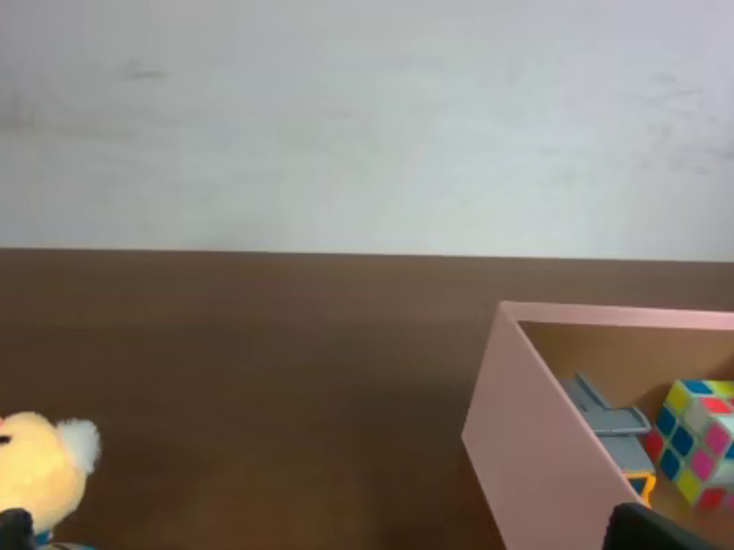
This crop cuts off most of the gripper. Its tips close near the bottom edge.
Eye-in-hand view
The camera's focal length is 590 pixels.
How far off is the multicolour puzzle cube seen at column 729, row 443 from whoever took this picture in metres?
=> 0.33 m
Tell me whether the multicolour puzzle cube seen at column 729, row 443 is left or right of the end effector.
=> Right
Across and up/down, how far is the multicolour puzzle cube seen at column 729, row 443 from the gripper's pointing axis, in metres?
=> 0.23 m to the right, 0.13 m down
